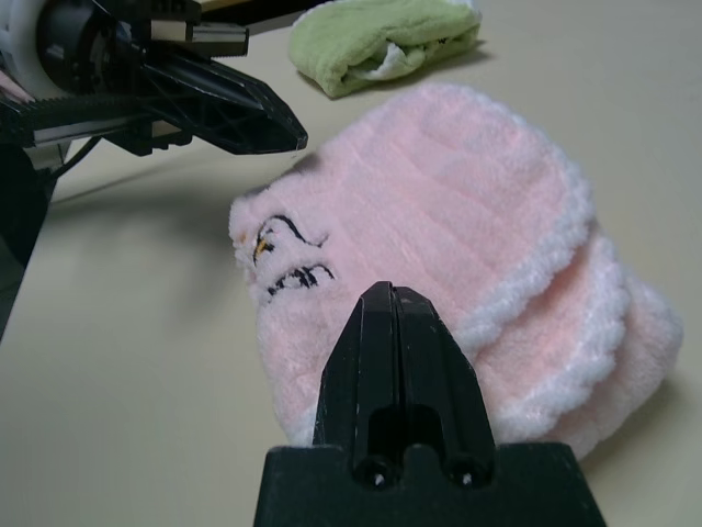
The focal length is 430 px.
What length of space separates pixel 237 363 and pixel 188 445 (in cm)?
3.6

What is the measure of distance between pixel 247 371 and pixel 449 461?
4.83 inches

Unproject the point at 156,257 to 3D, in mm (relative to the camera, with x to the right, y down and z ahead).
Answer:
(-109, -3, 243)

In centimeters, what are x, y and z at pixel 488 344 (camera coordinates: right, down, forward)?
(3.7, 2.2, 11.4)

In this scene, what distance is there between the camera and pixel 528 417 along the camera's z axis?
0.332 ft

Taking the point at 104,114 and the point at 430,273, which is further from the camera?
the point at 104,114

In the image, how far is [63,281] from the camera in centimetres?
24.0

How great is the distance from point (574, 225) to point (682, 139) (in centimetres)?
19.6

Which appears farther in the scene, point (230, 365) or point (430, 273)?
point (230, 365)

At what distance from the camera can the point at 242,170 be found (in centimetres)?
30.6

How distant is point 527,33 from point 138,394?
475 millimetres

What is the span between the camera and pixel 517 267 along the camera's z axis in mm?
123

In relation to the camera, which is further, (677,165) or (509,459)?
(677,165)

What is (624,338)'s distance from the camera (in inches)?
4.40

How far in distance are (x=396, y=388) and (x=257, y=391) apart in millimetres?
97

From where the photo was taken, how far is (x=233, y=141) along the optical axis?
0.618 ft

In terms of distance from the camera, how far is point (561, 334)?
111mm

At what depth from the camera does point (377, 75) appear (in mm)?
380

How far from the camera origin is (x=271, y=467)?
0.06 m

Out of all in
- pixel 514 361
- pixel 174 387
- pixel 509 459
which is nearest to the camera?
pixel 509 459

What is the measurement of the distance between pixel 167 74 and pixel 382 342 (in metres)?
0.15

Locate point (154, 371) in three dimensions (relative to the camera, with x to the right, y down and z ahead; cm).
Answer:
(-8.2, 4.6, 18.1)

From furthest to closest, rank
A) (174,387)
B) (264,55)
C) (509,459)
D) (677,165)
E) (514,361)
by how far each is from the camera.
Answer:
(264,55)
(677,165)
(174,387)
(514,361)
(509,459)
